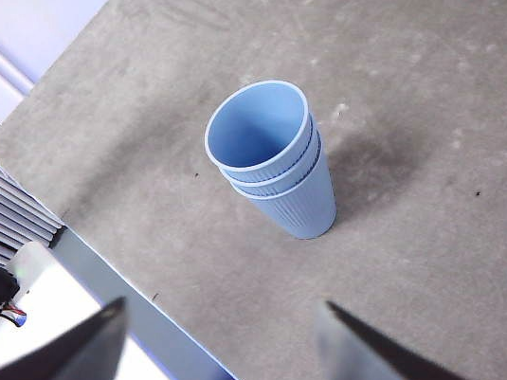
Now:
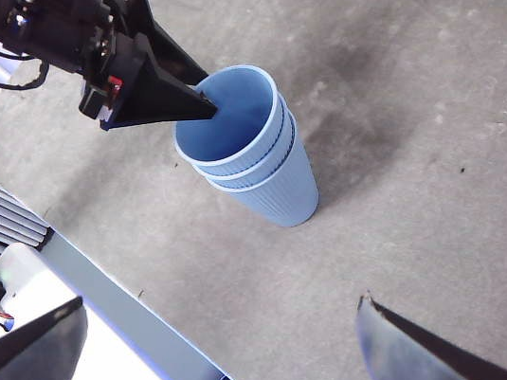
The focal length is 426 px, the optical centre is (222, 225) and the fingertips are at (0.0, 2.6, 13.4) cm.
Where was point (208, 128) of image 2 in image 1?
[239, 136]
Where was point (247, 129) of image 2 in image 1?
[277, 140]
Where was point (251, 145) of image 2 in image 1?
[281, 154]
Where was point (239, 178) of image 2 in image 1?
[265, 186]
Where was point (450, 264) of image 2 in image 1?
[463, 283]
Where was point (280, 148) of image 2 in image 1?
[307, 160]
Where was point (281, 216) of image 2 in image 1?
[300, 227]
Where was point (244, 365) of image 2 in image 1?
[255, 371]
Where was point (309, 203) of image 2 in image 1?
[327, 217]
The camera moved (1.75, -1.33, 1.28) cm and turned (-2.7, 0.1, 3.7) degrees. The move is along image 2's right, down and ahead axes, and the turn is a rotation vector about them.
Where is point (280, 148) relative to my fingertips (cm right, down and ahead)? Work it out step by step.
Same point in image 1: (307, 160)
Lens distortion: small
With the camera's turn undone = (307, 160) rotated by (2.7, -0.1, -3.7) degrees = (302, 134)
Parallax in x = 302 - 280 = 22 px
Pixels from centre = 302 - 222 = 80 px
Depth = (focal length * move right - pixels from centre * move ahead) / parallax = (426 * 1.75 - 80 * 1.28) / 22 = (745.5 - 102.4) / 22 = 643.1 / 22 = 29.2 cm
Right of the camera = (x - centre x) * depth / focal length = (280 - 222) * 29.2 / 426 = 4.0 cm
Down from the camera = (y - centre y) * depth / focal length = (148 - 225) * 29.2 / 426 = -5.3 cm
Offset = (right, down, depth) - fingertips = (4.0, -5.3, 29.2) - (0.0, 2.6, 13.4) = (4.0, -7.9, 15.8) cm
Between the fingers? no
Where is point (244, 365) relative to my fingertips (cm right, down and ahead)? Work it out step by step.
Same point in image 1: (255, 371)
Lens distortion: small
With the camera's turn undone = (255, 371) rotated by (2.7, -0.1, -3.7) degrees = (262, 347)
Parallax in x = 262 - 244 = 18 px
Pixels from centre = 262 - 222 = 40 px
Depth = (focal length * move right - pixels from centre * move ahead) / parallax = (426 * 1.75 - 40 * 1.28) / 18 = (745.5 - 51.2) / 18 = 694.3 / 18 = 38.6 cm
Right of the camera = (x - centre x) * depth / focal length = (244 - 222) * 38.6 / 426 = 2.0 cm
Down from the camera = (y - centre y) * depth / focal length = (365 - 225) * 38.6 / 426 = 12.7 cm
Offset = (right, down, depth) - fingertips = (2.0, 12.7, 38.6) - (0.0, 2.6, 13.4) = (2.0, 10.1, 25.2) cm
Between the fingers? no
